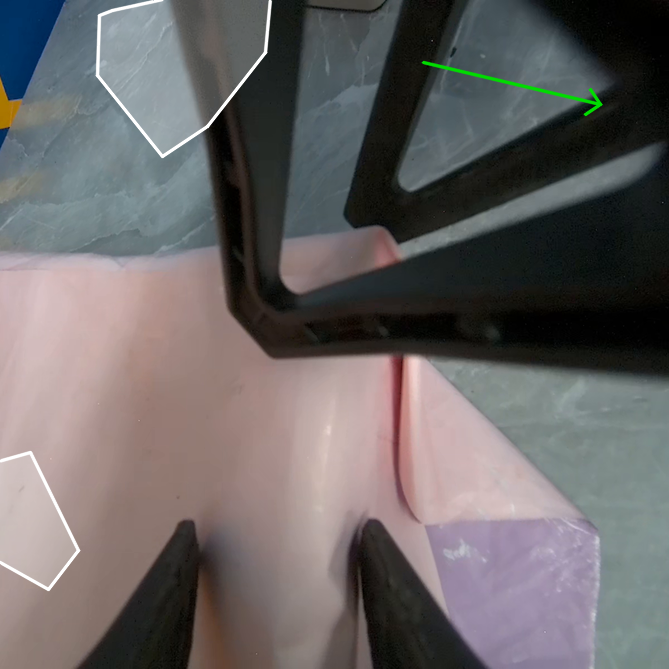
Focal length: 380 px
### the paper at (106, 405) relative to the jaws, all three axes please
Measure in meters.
left by 0.054 m, then up by 0.014 m, then forward by 0.036 m

